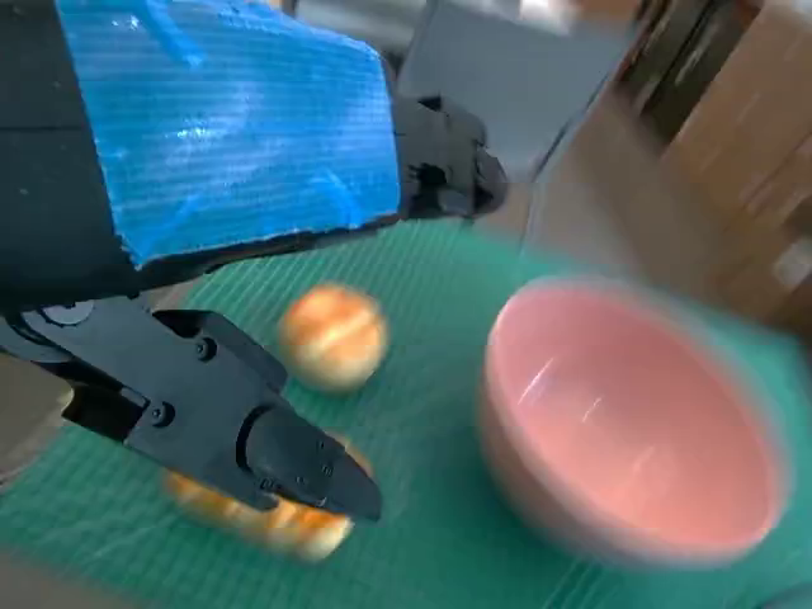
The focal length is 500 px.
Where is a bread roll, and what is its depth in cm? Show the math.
Pixel: (334, 333)
Endpoints: (285, 313), (380, 360)
Size in the image = √((380 - 285)² + (360 - 313)²) = 106 px
Real size ≈ 7.5 cm
Depth = focal length × real size / size in the image = 500 × 7.5 / 106 = 35.4 cm
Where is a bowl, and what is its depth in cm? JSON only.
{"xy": [627, 444], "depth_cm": 36.9}
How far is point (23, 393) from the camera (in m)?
0.304
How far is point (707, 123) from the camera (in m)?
2.373
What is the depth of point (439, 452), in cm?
35.1
